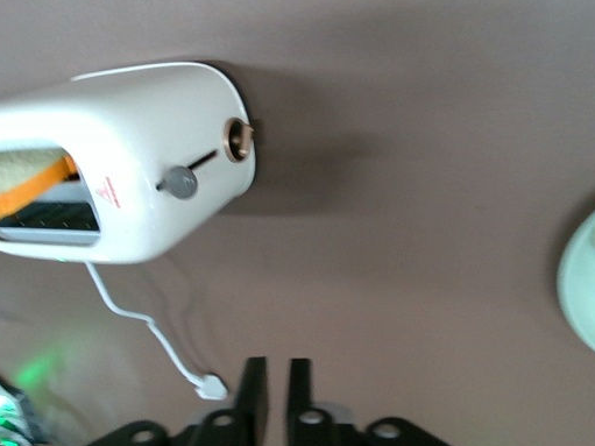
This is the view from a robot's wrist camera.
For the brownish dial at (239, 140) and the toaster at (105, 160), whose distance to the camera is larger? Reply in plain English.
Of the brownish dial at (239, 140) and the toaster at (105, 160), the more distant from the viewpoint is the brownish dial.

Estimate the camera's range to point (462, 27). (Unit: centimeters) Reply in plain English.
From where the picture was taken, point (462, 27) is about 32.5 centimeters away.

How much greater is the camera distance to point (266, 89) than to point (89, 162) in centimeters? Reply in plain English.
Along the depth axis, point (266, 89) lies beyond point (89, 162) by 10.3 centimeters.

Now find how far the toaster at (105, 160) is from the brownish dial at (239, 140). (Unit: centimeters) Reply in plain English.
The estimated distance from the toaster at (105, 160) to the brownish dial at (239, 140) is 12.6 centimeters.

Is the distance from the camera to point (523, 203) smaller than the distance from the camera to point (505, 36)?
nope

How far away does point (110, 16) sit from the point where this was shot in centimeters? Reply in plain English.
Point (110, 16) sits 43.5 centimeters from the camera.

